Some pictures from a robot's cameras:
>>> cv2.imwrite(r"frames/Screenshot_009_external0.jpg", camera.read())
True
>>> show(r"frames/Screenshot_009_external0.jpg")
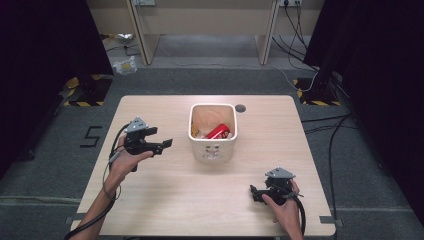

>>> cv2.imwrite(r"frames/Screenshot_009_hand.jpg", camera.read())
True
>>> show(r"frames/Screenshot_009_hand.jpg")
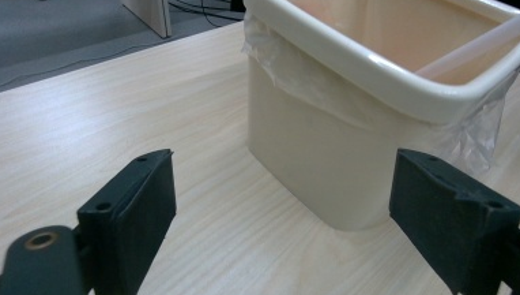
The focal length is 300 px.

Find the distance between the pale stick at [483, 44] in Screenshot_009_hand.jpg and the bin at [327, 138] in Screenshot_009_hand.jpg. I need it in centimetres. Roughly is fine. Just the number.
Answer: 13
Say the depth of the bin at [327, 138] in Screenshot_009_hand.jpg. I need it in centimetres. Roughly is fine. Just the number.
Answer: 19
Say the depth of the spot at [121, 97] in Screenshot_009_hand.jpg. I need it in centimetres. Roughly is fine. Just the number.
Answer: 33
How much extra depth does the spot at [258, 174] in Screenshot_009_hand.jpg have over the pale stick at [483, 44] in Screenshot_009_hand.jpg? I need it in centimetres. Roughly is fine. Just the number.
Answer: 7
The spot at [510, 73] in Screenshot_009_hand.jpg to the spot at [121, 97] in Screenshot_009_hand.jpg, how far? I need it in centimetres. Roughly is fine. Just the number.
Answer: 34
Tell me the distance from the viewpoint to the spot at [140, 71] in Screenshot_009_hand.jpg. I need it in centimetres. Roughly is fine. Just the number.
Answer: 36
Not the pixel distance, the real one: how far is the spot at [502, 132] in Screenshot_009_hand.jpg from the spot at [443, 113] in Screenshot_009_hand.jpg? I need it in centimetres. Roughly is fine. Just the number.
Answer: 30
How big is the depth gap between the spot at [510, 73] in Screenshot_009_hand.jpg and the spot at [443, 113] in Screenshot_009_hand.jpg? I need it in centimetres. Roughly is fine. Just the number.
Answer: 2
